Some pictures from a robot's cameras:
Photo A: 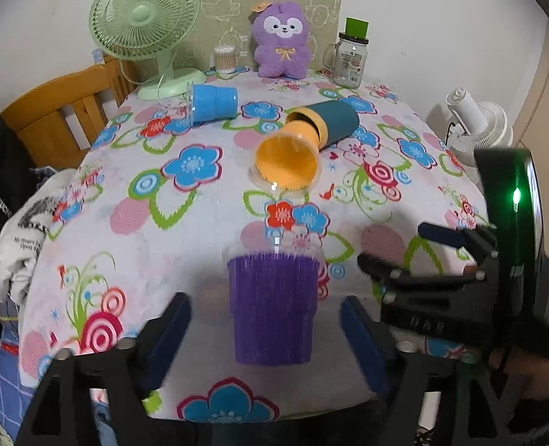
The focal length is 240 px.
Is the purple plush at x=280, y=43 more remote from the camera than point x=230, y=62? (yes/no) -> No.
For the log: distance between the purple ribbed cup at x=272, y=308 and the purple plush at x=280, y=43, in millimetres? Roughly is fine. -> 558 millimetres.
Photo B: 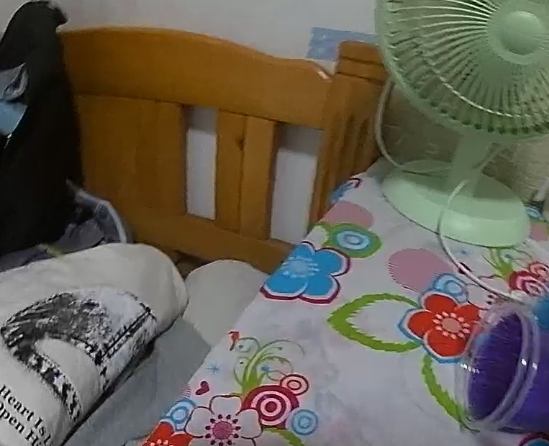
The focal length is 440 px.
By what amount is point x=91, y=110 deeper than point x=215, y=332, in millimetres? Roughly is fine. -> 233 millimetres.
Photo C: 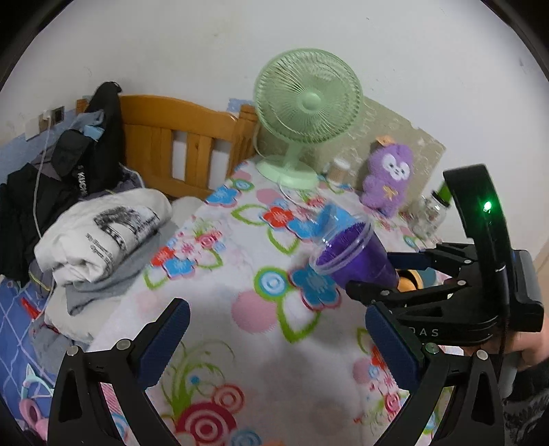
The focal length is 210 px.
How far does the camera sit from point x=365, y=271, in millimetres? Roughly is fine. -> 177 millimetres.
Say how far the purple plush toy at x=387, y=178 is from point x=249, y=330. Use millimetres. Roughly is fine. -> 511 millimetres.
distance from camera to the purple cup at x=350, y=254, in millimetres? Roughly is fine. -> 177 millimetres.
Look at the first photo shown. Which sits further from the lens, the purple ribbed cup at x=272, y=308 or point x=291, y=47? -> Point x=291, y=47.
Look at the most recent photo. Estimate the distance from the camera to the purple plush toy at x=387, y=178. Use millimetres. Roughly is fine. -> 500 millimetres.
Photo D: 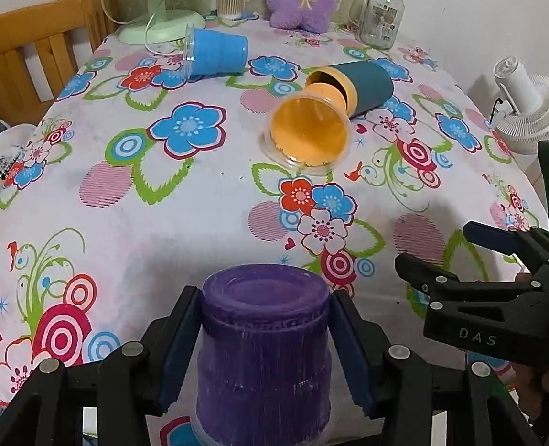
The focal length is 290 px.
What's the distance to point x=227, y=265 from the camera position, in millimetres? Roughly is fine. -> 210 millimetres.
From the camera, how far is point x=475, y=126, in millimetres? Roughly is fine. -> 381 millimetres.
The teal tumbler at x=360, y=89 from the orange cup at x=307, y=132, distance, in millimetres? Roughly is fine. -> 85 millimetres.
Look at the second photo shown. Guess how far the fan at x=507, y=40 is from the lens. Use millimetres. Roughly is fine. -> 278 millimetres.
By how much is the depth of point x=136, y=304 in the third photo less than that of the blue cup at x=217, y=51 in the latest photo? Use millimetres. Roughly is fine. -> 120 millimetres.
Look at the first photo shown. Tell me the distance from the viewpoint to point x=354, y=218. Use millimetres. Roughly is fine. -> 258 millimetres.
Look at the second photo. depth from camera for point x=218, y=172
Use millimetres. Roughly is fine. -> 684 millimetres.
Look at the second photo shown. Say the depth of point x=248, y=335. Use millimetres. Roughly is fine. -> 282 millimetres.
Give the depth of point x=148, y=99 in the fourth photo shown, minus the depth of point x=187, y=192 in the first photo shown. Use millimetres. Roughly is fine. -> 46 millimetres.
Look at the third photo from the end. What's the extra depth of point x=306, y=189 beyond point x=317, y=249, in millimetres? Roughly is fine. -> 283 millimetres.
